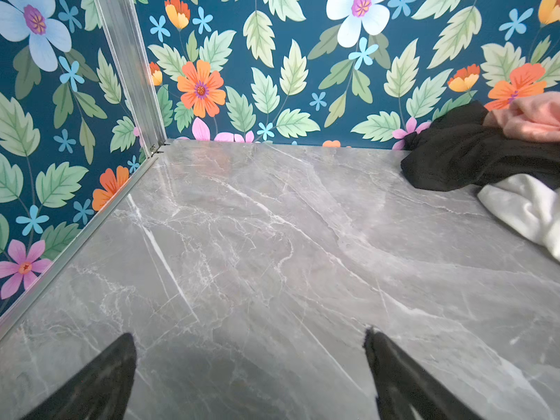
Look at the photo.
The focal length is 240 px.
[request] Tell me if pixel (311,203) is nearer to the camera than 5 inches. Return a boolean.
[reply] False
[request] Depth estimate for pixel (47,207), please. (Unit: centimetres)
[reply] 26.2 centimetres
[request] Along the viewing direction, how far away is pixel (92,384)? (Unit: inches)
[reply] 2.4 inches
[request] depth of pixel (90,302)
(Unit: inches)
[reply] 7.4 inches
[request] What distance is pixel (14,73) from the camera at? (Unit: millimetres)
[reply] 220 millimetres
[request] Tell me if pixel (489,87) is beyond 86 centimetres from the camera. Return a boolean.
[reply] False
